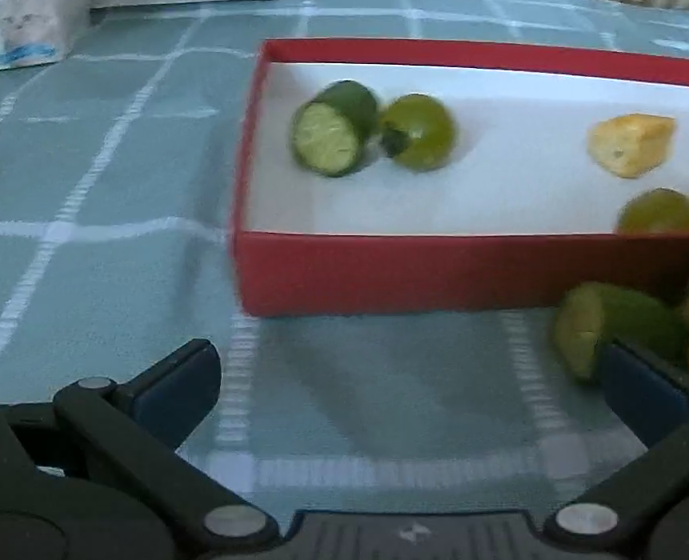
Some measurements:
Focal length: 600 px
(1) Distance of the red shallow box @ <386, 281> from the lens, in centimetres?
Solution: I'd estimate 18.8 centimetres.
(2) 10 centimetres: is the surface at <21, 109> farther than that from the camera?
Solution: Yes
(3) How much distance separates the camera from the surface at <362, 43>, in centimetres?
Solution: It's about 32.2 centimetres away.
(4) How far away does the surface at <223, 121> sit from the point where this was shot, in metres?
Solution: Around 0.306 metres.
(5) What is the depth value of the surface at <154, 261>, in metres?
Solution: The surface at <154, 261> sits about 0.218 metres away.
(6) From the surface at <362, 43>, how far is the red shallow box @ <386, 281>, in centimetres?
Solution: Just about 19.0 centimetres.
